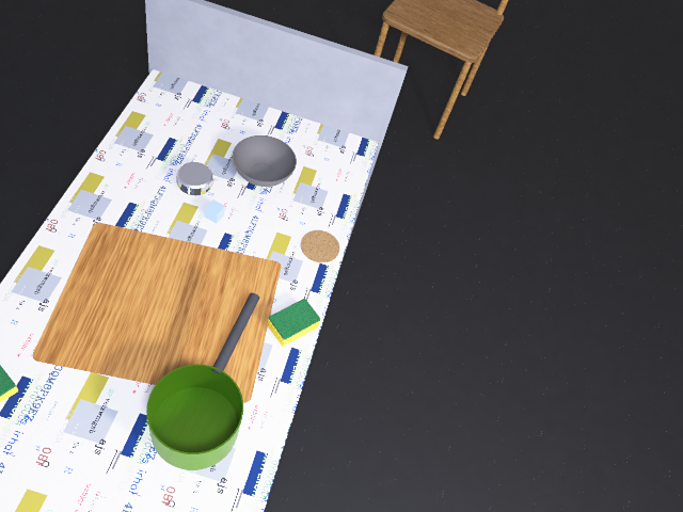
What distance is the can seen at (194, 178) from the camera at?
1.54 metres
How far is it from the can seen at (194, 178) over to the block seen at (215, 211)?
0.11 metres
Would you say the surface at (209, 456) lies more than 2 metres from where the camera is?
no
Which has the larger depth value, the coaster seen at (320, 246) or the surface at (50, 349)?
the coaster seen at (320, 246)
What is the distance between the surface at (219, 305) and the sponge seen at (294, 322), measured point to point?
0.17 metres
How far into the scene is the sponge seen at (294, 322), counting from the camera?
1.36 metres
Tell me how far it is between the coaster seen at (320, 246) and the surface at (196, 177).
0.34 metres
